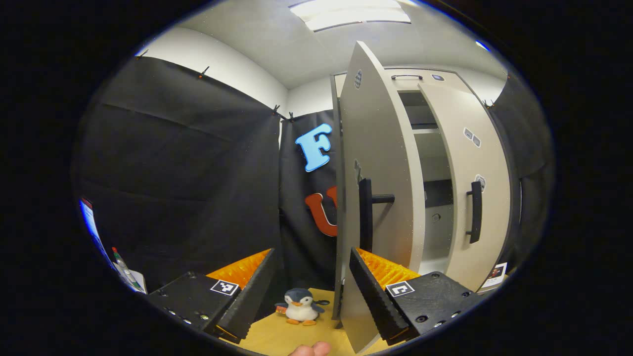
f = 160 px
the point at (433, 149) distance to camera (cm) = 43.3
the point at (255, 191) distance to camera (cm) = 87.3
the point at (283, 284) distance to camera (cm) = 89.7
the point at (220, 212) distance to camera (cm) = 64.2
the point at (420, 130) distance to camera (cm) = 34.7
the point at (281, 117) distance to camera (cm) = 117.8
